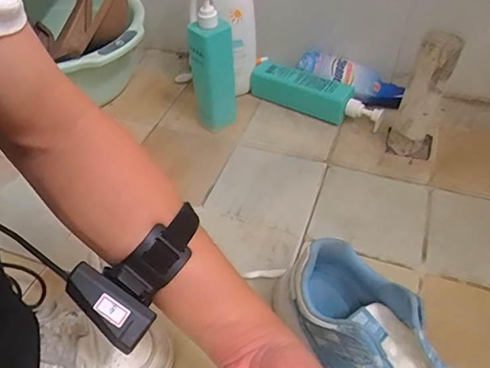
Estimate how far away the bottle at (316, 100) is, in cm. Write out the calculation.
Opposite edges: (250, 75), (382, 119)
Physical size: about 23.8 cm
Size in pixels = sqrt((382 - 250)^2 + (119 - 75)^2) = 139 px
Focal length: about 440 px
Distance from the camera = focal length * physical size / size in pixels = 440 * 23.8 / 139 = 75.3 cm
